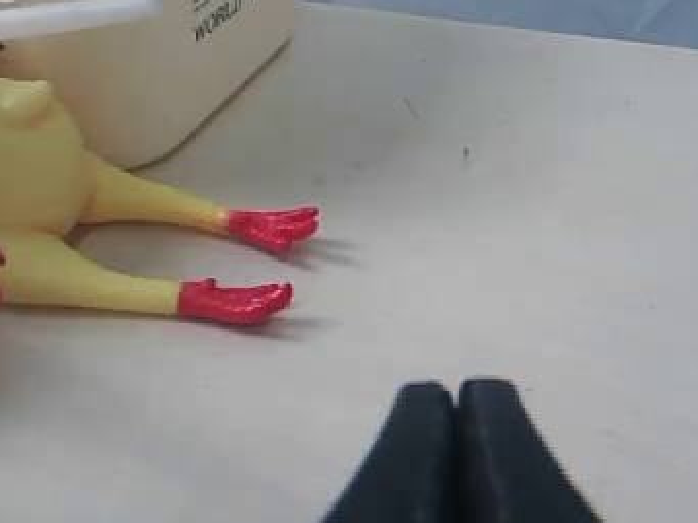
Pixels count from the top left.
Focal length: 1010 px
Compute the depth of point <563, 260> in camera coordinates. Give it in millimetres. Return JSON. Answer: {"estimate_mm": 450}
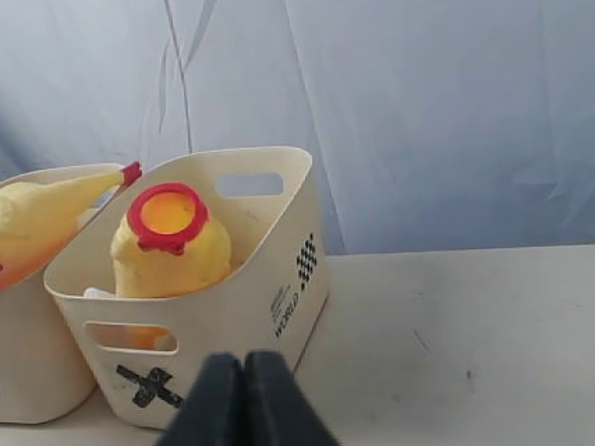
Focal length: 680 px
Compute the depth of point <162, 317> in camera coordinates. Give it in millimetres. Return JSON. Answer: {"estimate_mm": 461}
